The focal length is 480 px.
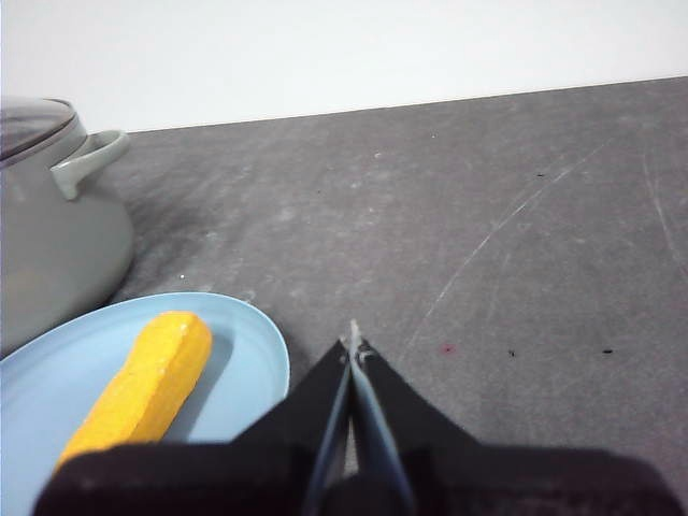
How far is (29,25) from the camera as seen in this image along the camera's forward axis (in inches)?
29.35

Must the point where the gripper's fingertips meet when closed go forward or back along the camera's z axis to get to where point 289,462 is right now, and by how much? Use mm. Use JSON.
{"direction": "back", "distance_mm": 79}

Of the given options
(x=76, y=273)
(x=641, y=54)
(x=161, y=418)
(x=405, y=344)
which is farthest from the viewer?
(x=641, y=54)

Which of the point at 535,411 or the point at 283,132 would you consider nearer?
the point at 535,411

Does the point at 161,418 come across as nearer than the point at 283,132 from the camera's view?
Yes

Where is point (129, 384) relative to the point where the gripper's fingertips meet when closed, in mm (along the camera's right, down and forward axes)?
(-116, 41, 120)

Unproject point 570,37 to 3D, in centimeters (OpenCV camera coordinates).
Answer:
(29.0, -29.2, 64.9)

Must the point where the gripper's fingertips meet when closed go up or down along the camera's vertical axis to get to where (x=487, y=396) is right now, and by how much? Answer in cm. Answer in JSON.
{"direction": "down", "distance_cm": 5.0}

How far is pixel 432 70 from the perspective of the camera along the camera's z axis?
0.703 m

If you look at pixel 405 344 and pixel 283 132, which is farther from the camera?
pixel 283 132

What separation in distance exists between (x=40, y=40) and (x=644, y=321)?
895 mm

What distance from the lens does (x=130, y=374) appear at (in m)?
0.261

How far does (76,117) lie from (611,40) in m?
0.641

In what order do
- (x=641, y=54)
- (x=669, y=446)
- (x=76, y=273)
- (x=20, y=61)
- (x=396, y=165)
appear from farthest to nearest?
1. (x=20, y=61)
2. (x=641, y=54)
3. (x=396, y=165)
4. (x=76, y=273)
5. (x=669, y=446)

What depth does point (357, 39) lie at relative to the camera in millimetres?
695

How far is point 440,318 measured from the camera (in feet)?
1.050

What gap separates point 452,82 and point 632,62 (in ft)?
0.781

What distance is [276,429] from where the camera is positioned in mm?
82

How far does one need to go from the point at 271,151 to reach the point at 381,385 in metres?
0.584

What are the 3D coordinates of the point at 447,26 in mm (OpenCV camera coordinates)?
(130, -315, 667)

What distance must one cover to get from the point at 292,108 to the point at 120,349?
53.5 centimetres

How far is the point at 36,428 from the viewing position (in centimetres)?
28.1

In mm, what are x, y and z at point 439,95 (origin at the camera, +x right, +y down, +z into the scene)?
(129, -240, 723)

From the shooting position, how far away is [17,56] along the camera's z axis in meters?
0.777

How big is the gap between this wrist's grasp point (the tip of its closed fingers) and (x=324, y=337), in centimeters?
19.1

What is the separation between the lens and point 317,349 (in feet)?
1.025

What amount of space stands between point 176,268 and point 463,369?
266 millimetres
